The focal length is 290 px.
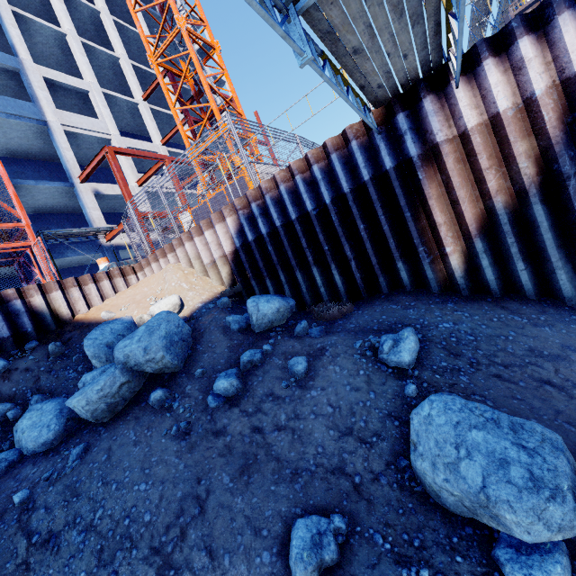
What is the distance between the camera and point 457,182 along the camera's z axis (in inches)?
219

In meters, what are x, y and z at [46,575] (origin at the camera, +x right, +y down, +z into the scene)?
(-2.91, 3.46, 3.47)

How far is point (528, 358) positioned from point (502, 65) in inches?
196

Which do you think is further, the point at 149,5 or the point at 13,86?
the point at 13,86

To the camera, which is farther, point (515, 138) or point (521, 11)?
point (521, 11)

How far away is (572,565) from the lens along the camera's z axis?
2.46 metres

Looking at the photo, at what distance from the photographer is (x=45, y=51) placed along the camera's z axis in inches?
848

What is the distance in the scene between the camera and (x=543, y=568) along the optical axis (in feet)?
7.61

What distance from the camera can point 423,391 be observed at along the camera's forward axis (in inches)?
160

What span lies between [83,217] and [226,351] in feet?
72.9

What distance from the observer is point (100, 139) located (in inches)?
826

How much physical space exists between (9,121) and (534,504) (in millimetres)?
25578

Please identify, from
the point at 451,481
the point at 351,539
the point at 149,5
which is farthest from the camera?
the point at 149,5

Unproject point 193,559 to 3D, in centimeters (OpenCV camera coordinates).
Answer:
(-104, 301, 320)

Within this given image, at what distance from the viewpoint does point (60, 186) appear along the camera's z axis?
1756 centimetres

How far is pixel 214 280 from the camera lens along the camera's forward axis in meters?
9.25

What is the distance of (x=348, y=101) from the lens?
13.4ft

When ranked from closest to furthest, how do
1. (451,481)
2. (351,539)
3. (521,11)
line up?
(451,481) → (351,539) → (521,11)

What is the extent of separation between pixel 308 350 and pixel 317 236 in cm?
313

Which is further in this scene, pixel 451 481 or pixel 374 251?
pixel 374 251

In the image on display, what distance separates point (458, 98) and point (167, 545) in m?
8.12

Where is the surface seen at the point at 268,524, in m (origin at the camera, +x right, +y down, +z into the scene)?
(-0.22, 2.67, 3.25)

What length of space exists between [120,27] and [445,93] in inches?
1329
